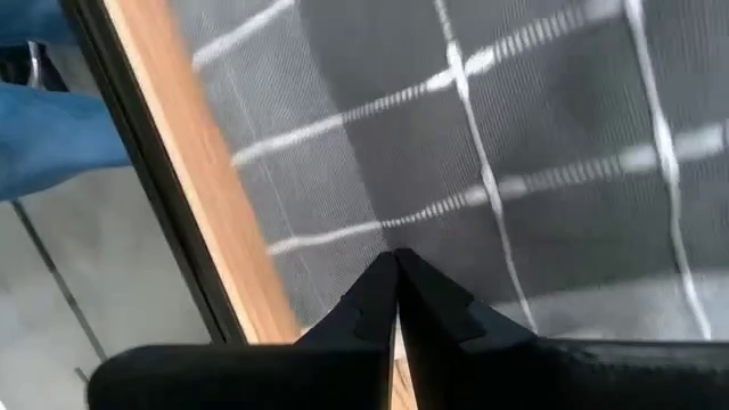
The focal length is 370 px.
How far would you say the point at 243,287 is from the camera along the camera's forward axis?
0.14 m

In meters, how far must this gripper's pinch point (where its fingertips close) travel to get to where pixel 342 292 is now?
0.03

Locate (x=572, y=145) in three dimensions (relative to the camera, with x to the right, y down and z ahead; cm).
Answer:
(4.7, -1.4, 8.4)

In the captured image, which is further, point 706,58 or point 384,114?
point 384,114

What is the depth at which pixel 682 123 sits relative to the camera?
75 mm

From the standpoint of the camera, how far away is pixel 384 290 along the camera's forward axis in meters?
0.08

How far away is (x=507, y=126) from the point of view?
0.287 feet

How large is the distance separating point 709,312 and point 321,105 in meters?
0.11

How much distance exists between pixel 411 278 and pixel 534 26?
0.201ft

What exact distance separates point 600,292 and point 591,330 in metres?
0.01

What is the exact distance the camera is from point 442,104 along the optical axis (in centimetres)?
9.1

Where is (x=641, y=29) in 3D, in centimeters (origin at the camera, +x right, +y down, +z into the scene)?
(5.5, -3.5, 7.2)

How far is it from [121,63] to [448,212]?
12.0 centimetres

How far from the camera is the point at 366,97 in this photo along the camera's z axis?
0.10 m

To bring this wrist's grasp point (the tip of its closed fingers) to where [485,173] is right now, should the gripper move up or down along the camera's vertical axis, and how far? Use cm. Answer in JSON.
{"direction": "up", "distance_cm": 2.7}

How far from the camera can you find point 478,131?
9.0 centimetres

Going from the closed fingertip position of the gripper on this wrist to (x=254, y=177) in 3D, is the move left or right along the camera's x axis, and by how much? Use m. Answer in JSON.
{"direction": "left", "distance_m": 0.047}

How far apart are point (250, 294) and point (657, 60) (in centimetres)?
13.5

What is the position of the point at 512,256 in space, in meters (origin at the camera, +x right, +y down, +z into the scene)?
(0.039, 0.013, 0.098)

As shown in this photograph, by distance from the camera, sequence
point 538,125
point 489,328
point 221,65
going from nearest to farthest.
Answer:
point 489,328
point 538,125
point 221,65

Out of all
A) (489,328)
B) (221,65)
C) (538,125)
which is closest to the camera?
(489,328)

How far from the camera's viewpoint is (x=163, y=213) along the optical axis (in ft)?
0.46

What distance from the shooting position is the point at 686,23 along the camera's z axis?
0.229 feet

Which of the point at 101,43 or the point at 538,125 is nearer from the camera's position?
the point at 538,125

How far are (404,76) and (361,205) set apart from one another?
0.04m

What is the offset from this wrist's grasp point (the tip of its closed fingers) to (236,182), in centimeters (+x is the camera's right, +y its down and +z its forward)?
(-5.5, -2.7, 1.7)

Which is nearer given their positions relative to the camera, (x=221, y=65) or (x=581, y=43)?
(x=581, y=43)
